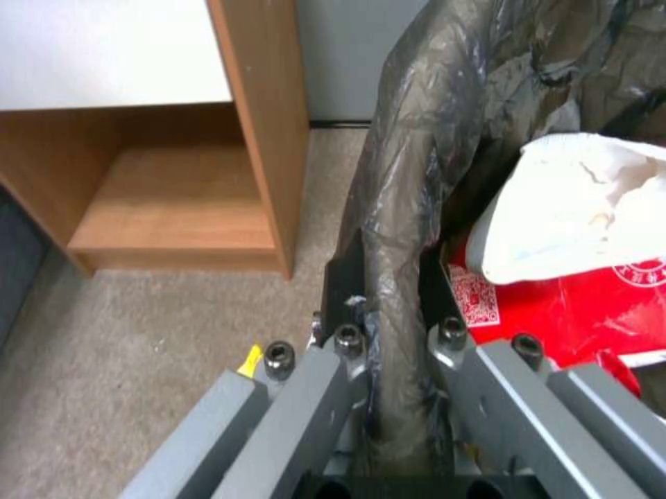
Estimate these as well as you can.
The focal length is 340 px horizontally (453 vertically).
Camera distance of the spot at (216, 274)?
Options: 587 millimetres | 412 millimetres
587 millimetres
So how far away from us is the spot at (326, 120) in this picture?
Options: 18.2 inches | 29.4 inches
29.4 inches
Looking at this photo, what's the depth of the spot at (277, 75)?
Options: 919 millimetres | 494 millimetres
494 millimetres
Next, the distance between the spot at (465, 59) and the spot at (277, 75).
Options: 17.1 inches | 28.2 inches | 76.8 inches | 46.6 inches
17.1 inches
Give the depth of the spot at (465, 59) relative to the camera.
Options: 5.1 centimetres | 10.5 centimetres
10.5 centimetres
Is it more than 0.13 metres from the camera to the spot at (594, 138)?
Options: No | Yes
Yes
